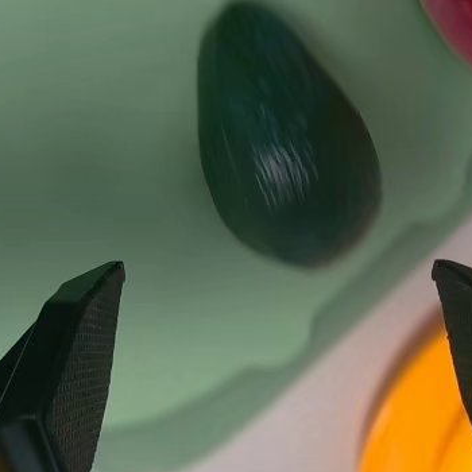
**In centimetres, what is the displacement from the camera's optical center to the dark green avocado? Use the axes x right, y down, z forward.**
1.8, -2.9, 17.4

